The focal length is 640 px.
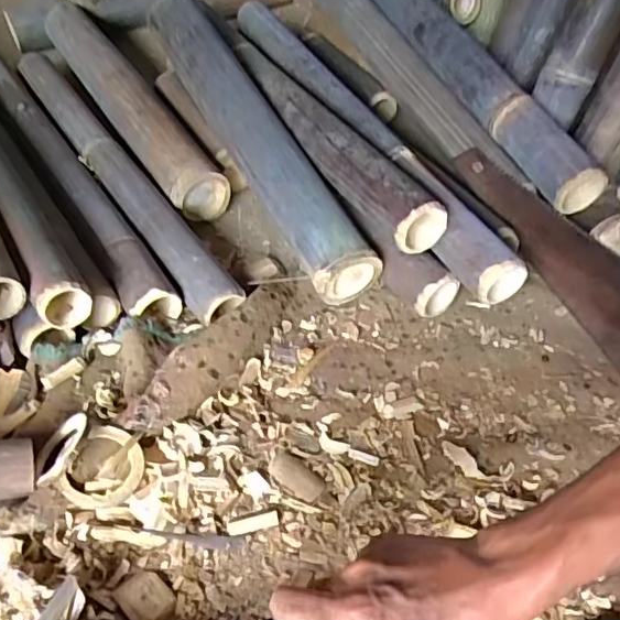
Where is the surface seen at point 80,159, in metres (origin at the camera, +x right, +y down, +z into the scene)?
(-0.311, -0.204, 0.857)

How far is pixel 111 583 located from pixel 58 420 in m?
0.170

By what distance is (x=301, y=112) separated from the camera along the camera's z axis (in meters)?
0.803

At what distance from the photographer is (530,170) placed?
0.775 m

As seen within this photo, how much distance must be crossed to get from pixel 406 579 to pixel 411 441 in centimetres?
24.7

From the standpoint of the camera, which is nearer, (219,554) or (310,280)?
(219,554)

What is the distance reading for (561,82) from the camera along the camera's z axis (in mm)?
808

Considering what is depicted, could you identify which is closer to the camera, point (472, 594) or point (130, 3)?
point (472, 594)

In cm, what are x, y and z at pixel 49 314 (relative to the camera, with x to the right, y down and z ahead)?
(-26.1, 0.4, 62.0)

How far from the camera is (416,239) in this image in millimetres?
689

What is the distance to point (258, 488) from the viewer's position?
565 millimetres

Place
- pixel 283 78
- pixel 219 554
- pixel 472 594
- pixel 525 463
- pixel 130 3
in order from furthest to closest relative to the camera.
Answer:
pixel 130 3 → pixel 283 78 → pixel 525 463 → pixel 219 554 → pixel 472 594

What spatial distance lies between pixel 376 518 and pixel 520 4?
2.621 feet

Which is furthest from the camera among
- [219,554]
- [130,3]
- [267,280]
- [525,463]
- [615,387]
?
[130,3]

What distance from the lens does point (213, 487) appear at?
21.76 inches

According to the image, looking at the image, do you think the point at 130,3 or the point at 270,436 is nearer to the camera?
the point at 270,436

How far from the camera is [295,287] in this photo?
0.748 metres

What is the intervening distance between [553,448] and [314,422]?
228 mm

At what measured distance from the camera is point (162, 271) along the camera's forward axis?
0.717 m

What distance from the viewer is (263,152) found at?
2.507ft

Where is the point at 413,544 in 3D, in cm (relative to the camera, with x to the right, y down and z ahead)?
(6.6, 14.9, 40.0)

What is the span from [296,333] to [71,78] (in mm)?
647

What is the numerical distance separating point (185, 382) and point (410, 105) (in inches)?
21.28
